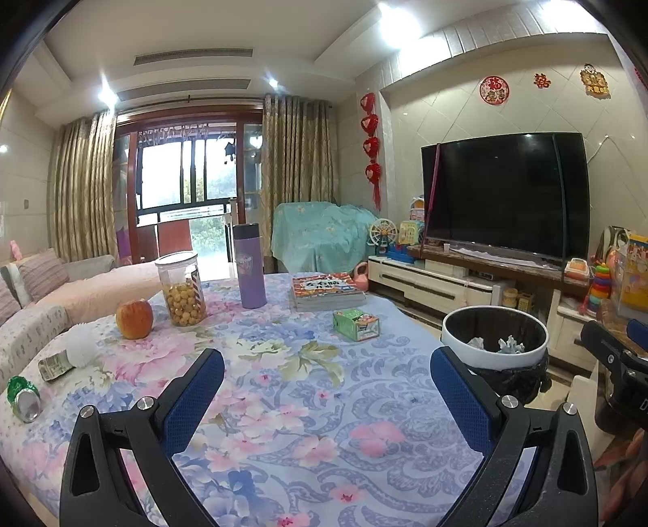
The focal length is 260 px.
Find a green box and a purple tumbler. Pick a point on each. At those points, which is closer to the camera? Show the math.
Green box: at (356, 324), depth ~ 41.5 cm
Purple tumbler: at (246, 235), depth ~ 54.7 cm
Depths: 41.5 < 54.7
Closer: green box
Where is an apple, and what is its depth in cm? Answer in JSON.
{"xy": [133, 317], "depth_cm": 40.2}
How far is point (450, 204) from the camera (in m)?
1.610
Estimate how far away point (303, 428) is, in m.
0.233
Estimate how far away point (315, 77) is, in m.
2.272
